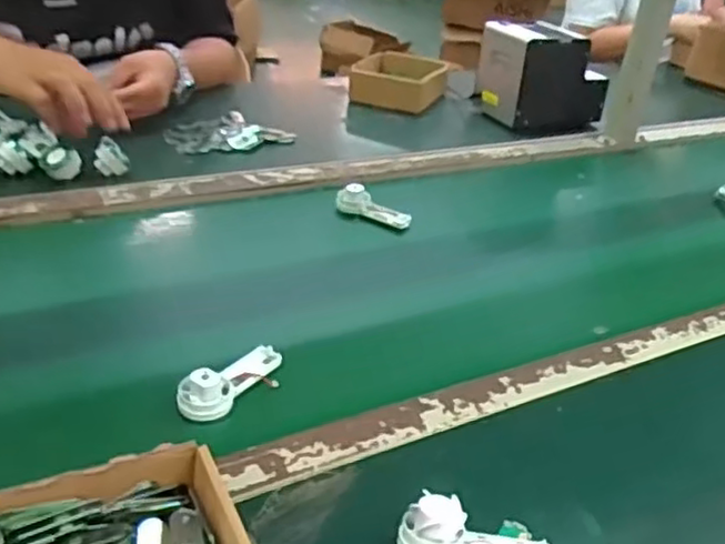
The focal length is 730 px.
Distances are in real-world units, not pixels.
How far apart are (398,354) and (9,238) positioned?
409mm

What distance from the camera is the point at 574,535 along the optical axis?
474 mm

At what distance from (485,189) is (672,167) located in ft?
1.269

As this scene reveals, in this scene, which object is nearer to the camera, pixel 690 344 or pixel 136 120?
pixel 690 344

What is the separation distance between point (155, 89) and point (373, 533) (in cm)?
74.7

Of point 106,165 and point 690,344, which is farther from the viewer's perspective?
point 106,165

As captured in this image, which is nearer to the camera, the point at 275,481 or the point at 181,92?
the point at 275,481

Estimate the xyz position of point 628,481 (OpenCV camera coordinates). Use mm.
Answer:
(192, 151, 518)

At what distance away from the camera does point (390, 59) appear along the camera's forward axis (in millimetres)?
1302

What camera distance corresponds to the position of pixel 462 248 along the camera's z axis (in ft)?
2.851

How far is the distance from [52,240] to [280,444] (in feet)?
1.253

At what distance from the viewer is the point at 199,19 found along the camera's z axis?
1205 millimetres

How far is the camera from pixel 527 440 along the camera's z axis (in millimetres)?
547

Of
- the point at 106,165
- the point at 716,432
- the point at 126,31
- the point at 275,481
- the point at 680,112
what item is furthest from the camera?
the point at 680,112

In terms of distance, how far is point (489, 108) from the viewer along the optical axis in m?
1.183

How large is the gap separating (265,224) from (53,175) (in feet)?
0.799

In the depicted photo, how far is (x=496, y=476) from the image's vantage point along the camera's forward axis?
51.0cm

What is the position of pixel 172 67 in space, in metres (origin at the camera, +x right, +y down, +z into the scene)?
(-0.265, -0.286, 1.045)

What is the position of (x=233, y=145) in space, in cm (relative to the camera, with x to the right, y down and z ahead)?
(-17.0, -16.7, 98.6)

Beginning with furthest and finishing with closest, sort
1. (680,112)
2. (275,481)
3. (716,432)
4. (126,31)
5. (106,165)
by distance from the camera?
(680,112) → (126,31) → (106,165) → (716,432) → (275,481)

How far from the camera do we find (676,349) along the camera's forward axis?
67.0cm

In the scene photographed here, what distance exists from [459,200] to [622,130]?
15.66 inches

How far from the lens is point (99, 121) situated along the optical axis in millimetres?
840
